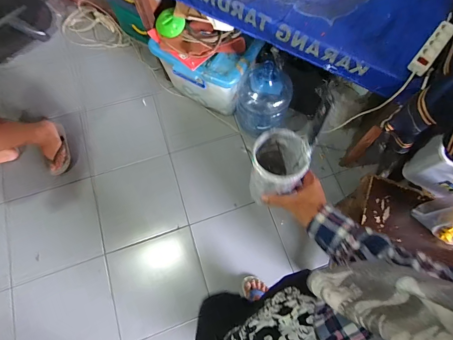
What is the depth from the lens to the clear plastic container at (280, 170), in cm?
58.4
